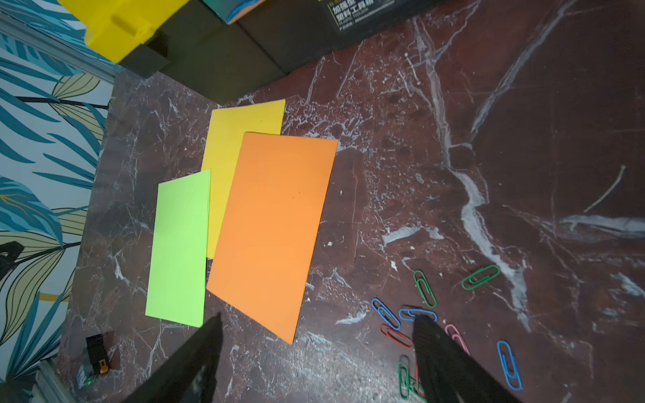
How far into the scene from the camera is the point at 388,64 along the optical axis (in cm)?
23.3

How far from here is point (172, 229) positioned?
14.78 inches

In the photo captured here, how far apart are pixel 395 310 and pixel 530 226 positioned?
0.381ft

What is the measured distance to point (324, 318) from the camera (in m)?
0.227

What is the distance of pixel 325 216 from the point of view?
24.3cm

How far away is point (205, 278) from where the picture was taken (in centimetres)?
32.0

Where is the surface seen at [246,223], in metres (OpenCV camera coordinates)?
(-0.091, 0.030, 0.295)

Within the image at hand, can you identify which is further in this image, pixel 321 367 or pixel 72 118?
pixel 72 118

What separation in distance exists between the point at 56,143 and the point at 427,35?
85.9 cm

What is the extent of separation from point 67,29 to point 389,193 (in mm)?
802

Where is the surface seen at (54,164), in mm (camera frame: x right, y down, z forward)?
(-674, -80, 579)

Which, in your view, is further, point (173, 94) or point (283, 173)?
point (173, 94)

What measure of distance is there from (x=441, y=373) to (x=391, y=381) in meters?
0.145

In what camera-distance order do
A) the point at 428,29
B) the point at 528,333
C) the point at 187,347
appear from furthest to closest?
the point at 428,29 > the point at 528,333 > the point at 187,347

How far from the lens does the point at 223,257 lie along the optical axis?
308 millimetres

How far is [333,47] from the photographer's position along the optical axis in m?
0.257

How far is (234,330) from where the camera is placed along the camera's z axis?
0.922ft
